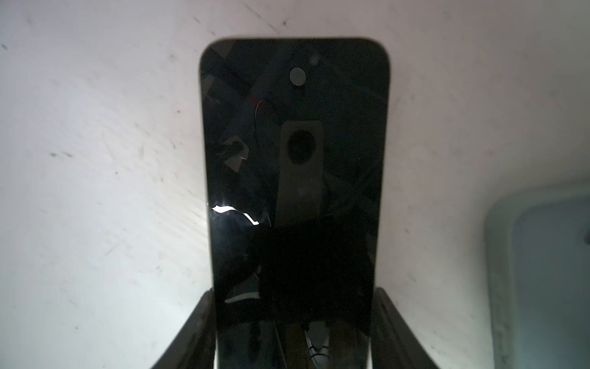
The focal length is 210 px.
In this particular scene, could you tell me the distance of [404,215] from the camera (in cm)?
9.3

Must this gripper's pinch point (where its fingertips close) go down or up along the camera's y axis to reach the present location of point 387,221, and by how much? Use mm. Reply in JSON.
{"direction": "up", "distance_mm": 33}

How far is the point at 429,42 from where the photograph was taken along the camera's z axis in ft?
0.268

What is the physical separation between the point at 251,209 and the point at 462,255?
0.098 meters

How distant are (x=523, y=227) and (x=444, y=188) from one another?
4.1 cm

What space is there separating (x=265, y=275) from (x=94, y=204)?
0.264 feet

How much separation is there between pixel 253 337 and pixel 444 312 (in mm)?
91

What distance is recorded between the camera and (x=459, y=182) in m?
0.090

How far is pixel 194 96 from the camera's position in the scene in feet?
0.277

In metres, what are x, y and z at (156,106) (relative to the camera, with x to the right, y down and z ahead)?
(-0.056, -0.029, 0.085)

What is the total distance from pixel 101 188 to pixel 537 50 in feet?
0.613

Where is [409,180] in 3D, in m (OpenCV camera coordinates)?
(0.050, 0.000, 0.091)

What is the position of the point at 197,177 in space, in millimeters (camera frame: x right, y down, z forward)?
(-42, -2, 90)

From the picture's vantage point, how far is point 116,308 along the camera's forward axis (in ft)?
0.327

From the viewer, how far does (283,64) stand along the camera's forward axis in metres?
0.077

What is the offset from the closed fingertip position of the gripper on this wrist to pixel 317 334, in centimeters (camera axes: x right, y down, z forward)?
(1.1, 1.3, -0.2)

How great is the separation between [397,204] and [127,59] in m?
0.126

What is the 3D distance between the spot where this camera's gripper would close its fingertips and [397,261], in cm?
5.2

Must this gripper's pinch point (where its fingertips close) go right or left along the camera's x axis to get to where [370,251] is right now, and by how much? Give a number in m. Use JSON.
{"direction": "right", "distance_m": 0.034}

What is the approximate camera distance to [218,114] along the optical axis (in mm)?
79

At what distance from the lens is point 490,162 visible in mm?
88

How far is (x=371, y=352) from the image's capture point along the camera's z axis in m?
0.084
